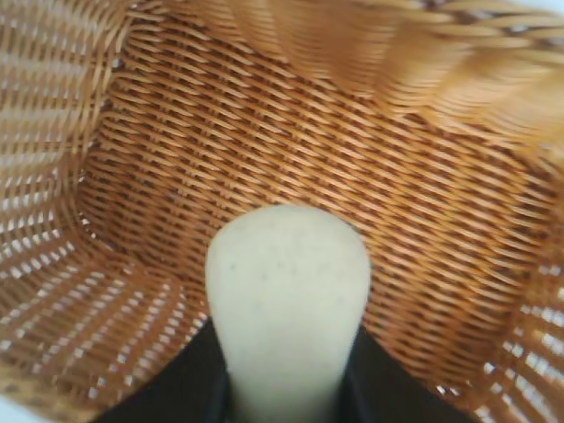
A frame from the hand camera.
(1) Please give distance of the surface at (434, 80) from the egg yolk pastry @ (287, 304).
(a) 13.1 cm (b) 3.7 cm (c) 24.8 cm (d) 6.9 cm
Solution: (a)
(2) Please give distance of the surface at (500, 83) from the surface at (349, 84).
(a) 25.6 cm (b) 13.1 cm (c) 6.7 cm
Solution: (c)
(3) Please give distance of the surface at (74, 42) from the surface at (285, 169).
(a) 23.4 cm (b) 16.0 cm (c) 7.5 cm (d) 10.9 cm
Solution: (d)
